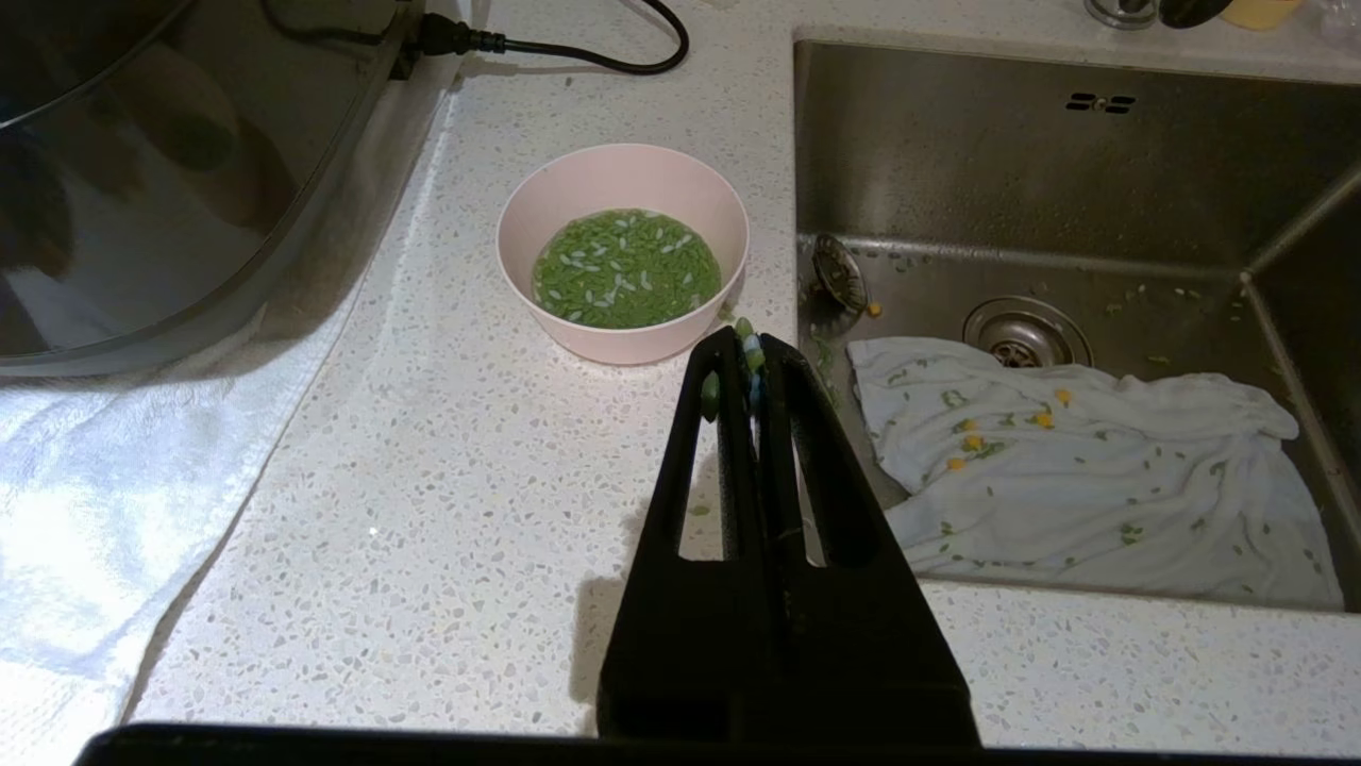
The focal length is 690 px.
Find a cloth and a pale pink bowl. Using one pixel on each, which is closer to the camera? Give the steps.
Cloth: at (1098, 482), depth ≈ 54.5 cm
Pale pink bowl: at (607, 177), depth ≈ 37.3 cm
Compare the depths: 37.3 < 54.5
Answer: pale pink bowl
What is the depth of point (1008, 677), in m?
0.27
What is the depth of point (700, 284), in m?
0.36
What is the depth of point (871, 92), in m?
0.54
